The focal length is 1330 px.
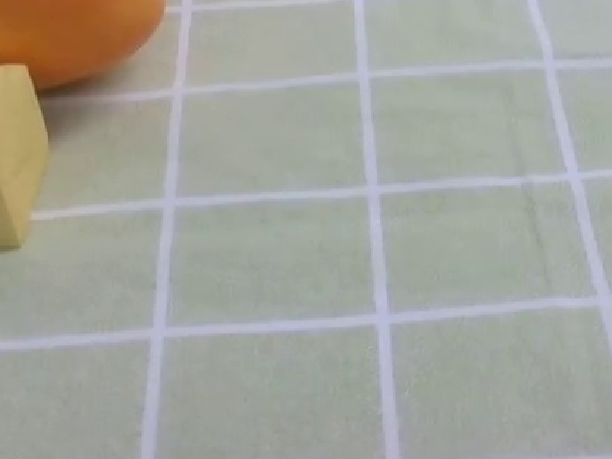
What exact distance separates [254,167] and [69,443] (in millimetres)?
86

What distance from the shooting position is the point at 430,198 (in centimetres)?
32.2

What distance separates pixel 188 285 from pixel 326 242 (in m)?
0.034

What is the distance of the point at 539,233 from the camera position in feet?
1.020

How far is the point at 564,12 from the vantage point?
14.44 inches

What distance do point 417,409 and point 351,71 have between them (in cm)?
11.1

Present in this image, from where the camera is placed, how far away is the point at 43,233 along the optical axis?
0.325 meters

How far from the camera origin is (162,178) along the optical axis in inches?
13.17

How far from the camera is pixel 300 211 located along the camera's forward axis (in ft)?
1.058

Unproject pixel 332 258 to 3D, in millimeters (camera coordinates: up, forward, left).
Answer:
(-7, 311, -6)

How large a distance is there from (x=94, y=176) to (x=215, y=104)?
38 mm

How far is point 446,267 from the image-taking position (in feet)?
1.003

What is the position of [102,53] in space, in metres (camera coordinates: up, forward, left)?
(0.044, 0.336, 0.051)

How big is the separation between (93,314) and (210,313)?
0.088 ft

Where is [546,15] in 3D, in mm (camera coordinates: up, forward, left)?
(60, 366, -67)

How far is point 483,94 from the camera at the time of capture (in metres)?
0.346

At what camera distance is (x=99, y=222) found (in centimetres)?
32.6
